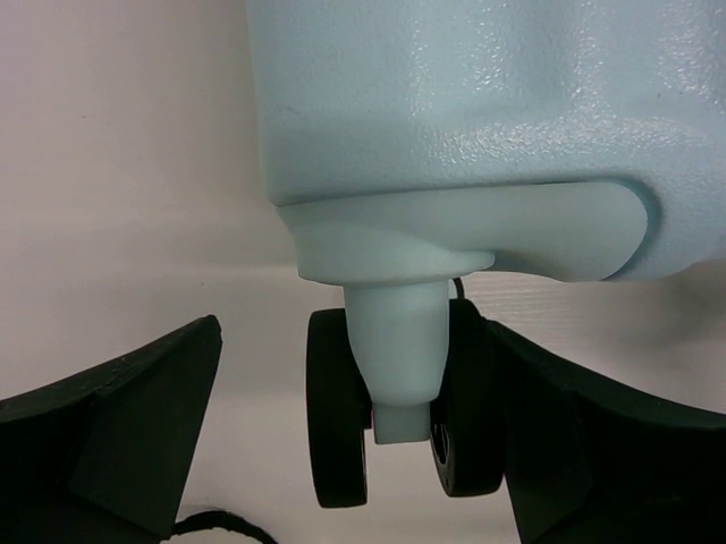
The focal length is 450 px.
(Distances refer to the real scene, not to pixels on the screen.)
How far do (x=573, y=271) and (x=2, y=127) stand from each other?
384mm

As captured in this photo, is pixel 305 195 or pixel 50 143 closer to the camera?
pixel 305 195

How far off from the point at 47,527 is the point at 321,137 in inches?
3.10

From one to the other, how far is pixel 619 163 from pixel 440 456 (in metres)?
0.08

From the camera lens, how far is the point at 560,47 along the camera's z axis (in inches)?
2.84

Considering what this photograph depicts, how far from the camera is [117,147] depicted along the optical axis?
311 mm

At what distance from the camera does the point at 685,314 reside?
12.91 inches

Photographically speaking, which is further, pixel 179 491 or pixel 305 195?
pixel 179 491

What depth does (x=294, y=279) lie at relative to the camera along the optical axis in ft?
1.05

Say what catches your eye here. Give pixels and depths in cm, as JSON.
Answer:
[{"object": "twin black caster wheel", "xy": [340, 422], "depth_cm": 10.4}]

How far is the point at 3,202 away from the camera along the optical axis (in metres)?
0.31

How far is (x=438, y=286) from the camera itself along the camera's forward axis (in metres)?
0.09

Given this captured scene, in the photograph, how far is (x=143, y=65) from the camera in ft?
1.00

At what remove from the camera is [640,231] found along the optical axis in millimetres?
80

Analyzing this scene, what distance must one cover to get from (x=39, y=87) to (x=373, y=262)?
34.5cm

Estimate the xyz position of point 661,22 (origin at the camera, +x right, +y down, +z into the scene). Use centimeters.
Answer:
(5.2, -4.4, 7.8)

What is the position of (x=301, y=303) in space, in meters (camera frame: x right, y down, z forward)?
(-0.048, 0.022, 0.323)
